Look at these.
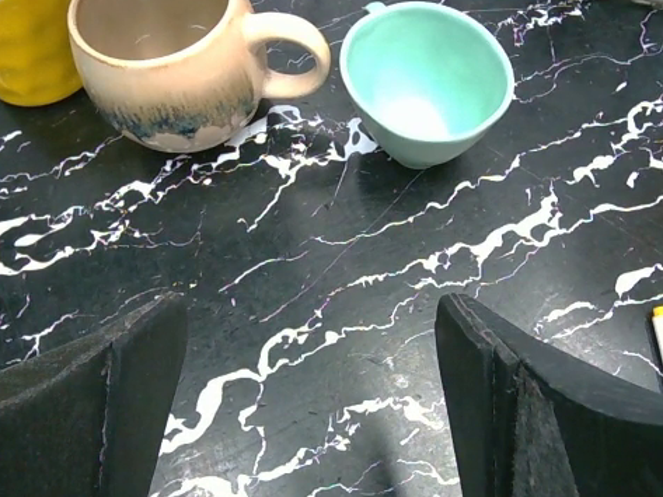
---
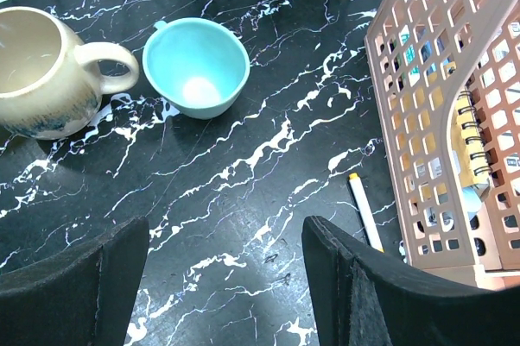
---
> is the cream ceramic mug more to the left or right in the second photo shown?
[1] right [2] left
2
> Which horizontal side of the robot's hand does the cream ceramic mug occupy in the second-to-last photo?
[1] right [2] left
2
